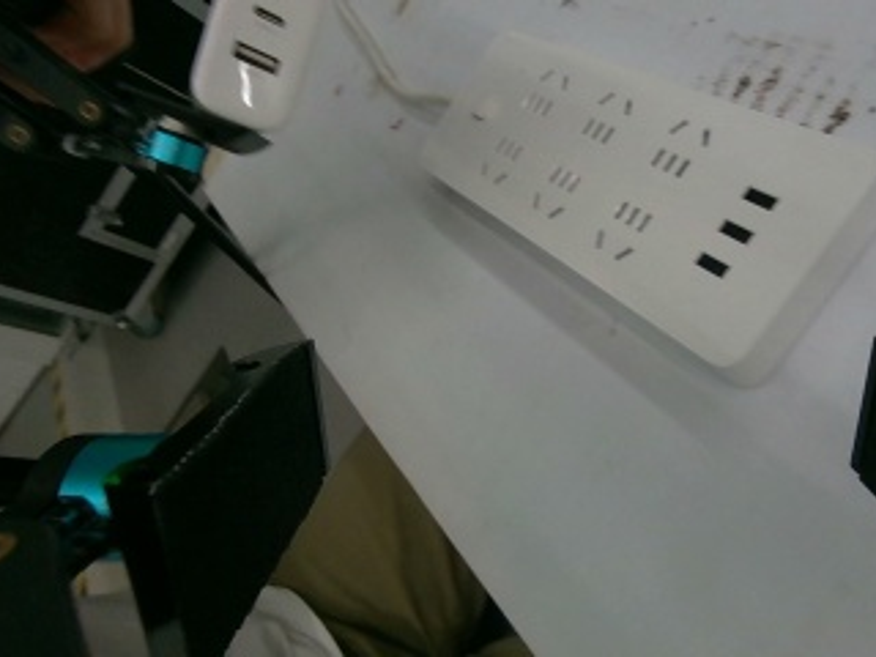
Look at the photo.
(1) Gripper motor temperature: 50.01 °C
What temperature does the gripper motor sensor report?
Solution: 50.01 °C
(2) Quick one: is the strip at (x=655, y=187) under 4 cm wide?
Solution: no
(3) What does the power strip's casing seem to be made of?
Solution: It seems to be made of hard plastic.
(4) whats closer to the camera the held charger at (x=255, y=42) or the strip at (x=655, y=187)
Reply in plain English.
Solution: The held charger is closer to the camera.
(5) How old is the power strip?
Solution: The photo doesn't show how old the power strip is, so I can't tell.
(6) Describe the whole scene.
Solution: A white power strip with rows of sockets lies on a pale, marked tabletop. A white charger is held near the table's edge by a dark gripper with a bright blue part, and more dark gripper parts show in the foreground. Beyond the edge are tan fabric, the floor and a dark case-like object with metal trim.
